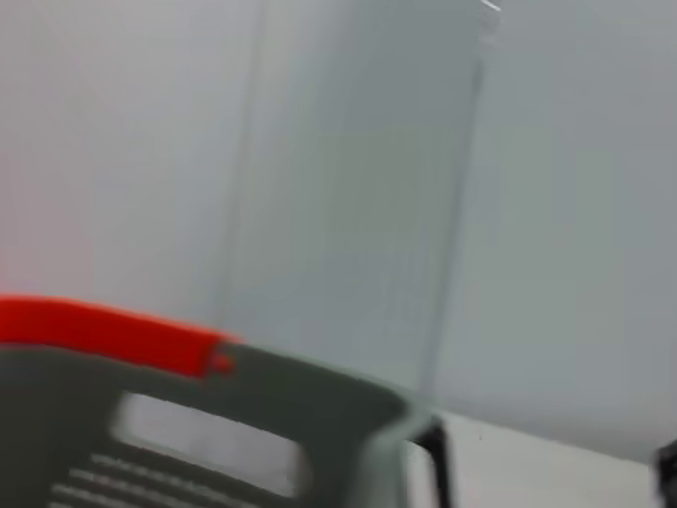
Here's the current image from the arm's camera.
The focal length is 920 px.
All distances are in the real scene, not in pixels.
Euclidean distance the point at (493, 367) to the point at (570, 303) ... 11.1 centimeters
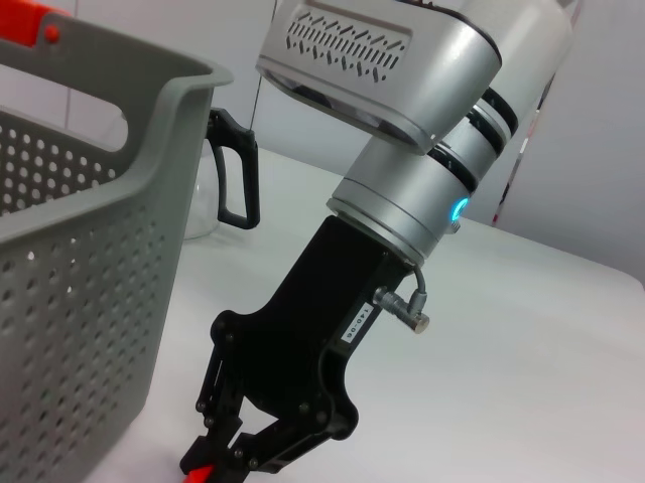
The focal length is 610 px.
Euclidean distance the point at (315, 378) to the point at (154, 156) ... 11.8 centimeters
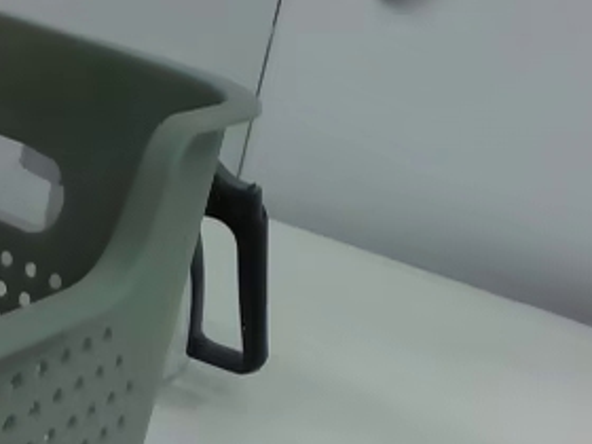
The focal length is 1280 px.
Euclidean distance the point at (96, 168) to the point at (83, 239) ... 2.3 centimeters
